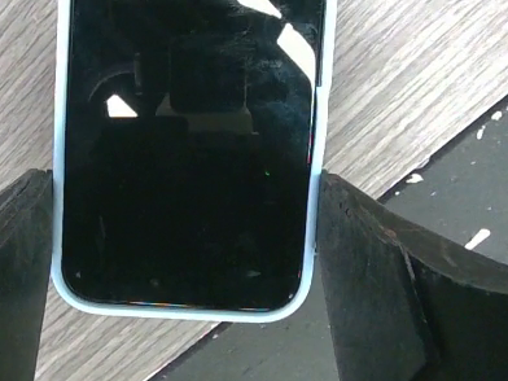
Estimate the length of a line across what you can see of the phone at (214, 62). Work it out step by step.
Real size ≈ 7.5 cm
Opposite edges: (56, 56), (332, 68)
Size in pixels = √((332 − 56)² + (68 − 56)²) = 276 px
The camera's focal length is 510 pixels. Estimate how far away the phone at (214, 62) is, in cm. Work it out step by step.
Distance from the camera = focal length × real size / size in pixels = 510 × 7.5 / 276 = 13.9 cm
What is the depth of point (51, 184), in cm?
13.6
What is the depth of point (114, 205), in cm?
14.2
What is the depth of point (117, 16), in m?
0.137
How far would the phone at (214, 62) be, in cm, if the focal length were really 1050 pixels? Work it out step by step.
Distance from the camera = focal length × real size / size in pixels = 1050 × 7.5 / 276 = 28.5 cm
